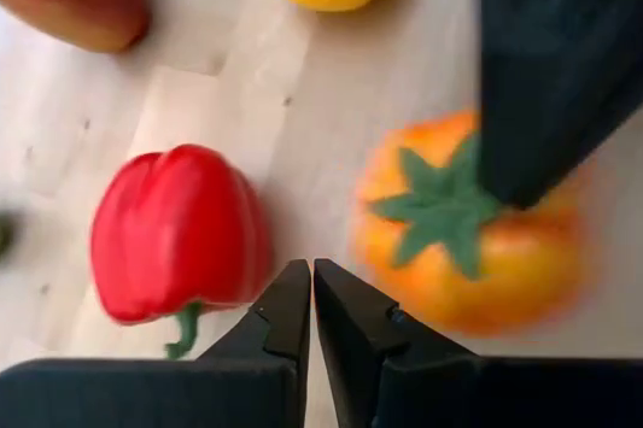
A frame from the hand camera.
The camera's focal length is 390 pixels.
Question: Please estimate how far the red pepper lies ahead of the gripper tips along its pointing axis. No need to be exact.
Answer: about 40 mm

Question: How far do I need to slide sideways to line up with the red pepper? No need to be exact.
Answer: left by 45 mm

